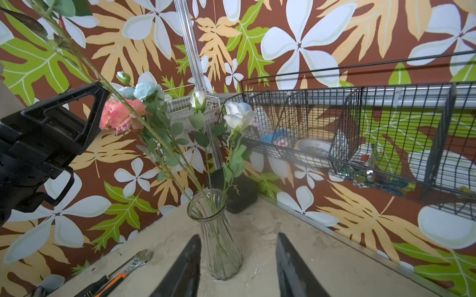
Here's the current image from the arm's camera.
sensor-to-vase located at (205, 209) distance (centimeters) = 41
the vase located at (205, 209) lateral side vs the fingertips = left
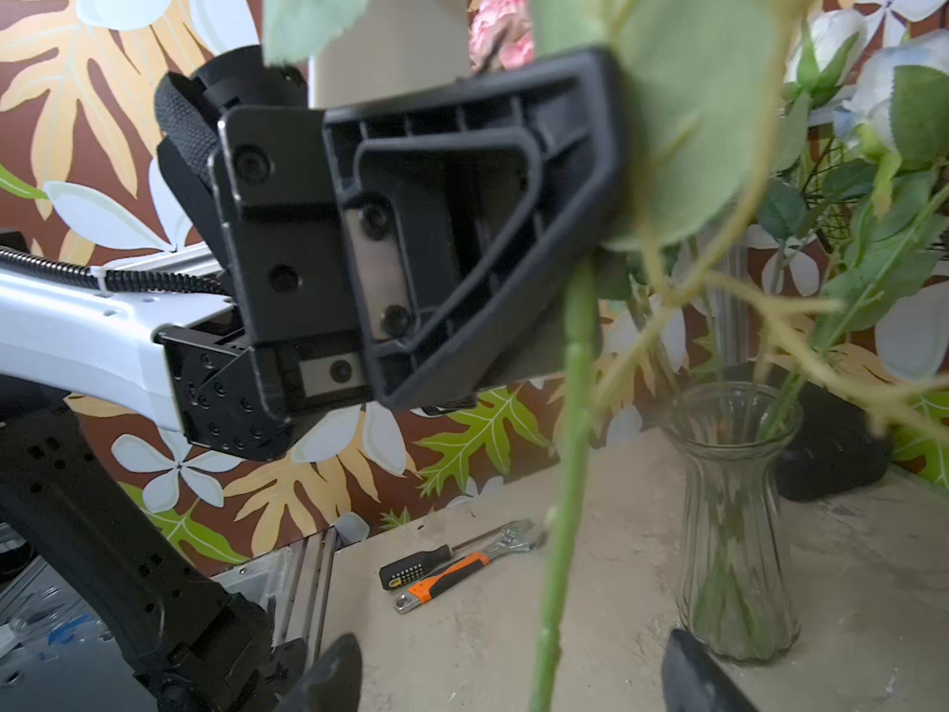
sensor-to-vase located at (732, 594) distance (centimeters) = 38
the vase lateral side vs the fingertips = right
